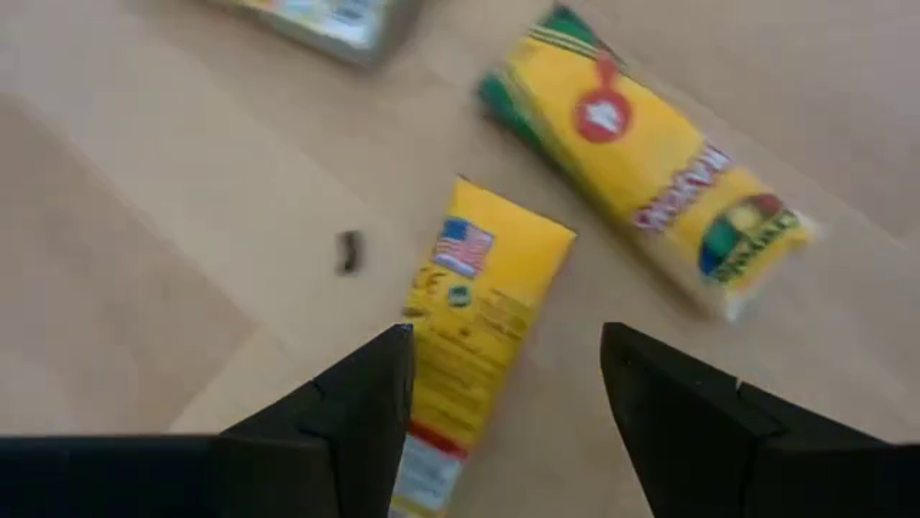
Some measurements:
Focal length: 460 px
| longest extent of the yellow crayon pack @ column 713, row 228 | 8.8 centimeters |
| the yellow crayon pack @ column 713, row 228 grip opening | 3.1 centimeters |
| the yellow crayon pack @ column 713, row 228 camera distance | 11.3 centimeters |
